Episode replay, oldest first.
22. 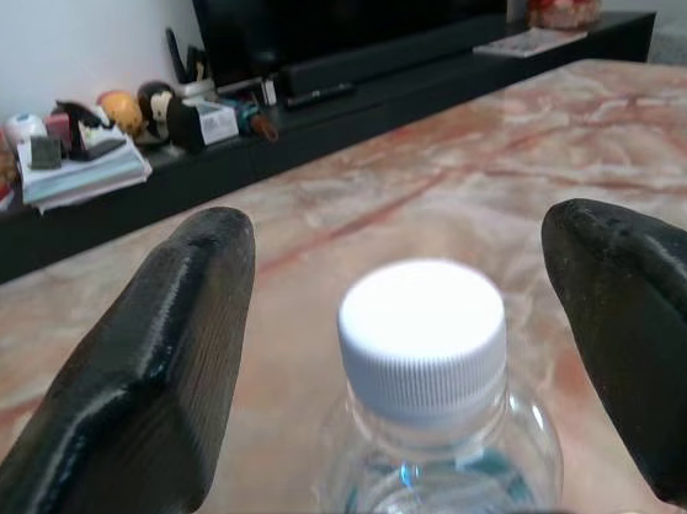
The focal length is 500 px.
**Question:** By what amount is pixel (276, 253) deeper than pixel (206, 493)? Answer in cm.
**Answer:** 29.3 centimeters

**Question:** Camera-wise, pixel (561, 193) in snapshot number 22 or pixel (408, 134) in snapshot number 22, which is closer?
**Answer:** pixel (561, 193) in snapshot number 22

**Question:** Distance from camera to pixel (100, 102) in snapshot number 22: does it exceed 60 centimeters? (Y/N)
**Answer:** Y

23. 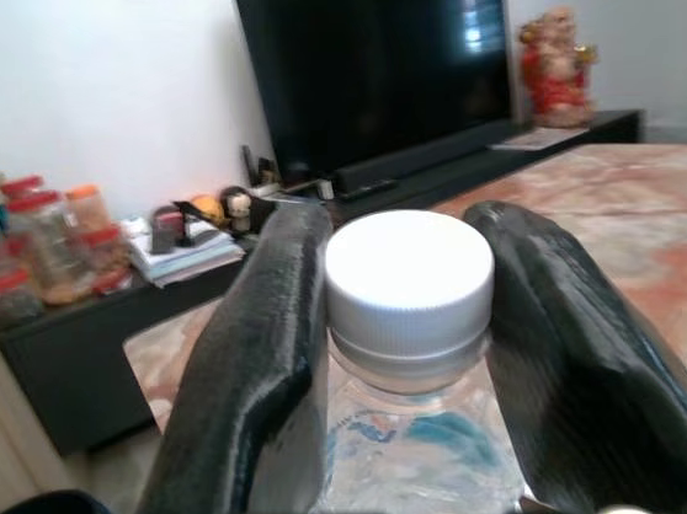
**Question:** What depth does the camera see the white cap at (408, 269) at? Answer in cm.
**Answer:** 7.8 centimeters

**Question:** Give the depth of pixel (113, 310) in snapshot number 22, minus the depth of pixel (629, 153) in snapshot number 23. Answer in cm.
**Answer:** -77.4 centimeters

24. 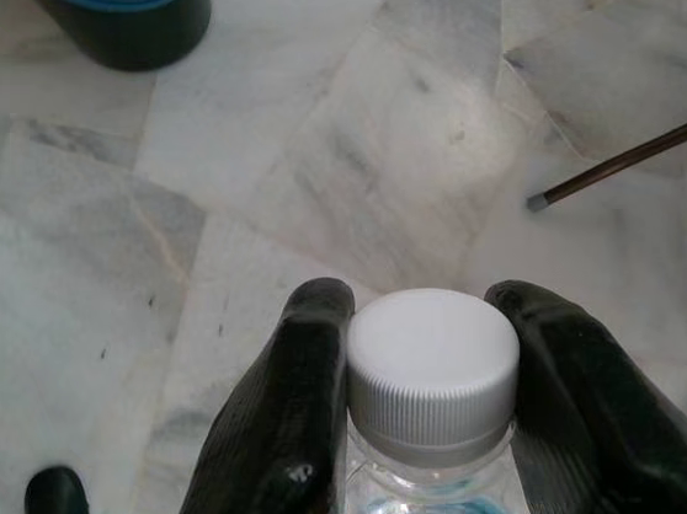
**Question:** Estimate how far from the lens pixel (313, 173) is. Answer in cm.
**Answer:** 77.8 centimeters

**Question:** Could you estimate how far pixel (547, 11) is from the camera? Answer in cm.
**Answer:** 87.8 centimeters

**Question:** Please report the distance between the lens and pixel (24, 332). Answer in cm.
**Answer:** 69.5 centimeters

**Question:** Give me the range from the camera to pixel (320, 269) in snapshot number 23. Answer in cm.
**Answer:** 7.7 centimeters

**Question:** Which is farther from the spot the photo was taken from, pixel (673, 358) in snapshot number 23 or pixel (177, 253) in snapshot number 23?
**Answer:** pixel (177, 253) in snapshot number 23

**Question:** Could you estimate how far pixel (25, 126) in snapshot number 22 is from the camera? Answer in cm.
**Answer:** 118.9 centimeters

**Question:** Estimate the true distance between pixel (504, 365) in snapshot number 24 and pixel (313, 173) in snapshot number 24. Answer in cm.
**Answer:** 72.2 centimeters

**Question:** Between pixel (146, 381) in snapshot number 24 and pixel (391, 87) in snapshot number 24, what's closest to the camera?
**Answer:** pixel (146, 381) in snapshot number 24

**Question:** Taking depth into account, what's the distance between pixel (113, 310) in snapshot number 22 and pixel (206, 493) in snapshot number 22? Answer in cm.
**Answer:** 3.1 centimeters

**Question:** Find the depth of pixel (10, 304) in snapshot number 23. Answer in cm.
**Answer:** 111.9 centimeters

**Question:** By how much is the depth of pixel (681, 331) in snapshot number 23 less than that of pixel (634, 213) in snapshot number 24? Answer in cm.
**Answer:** 48.3 centimeters

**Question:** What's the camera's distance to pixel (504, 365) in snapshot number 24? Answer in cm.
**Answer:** 7.5 centimeters

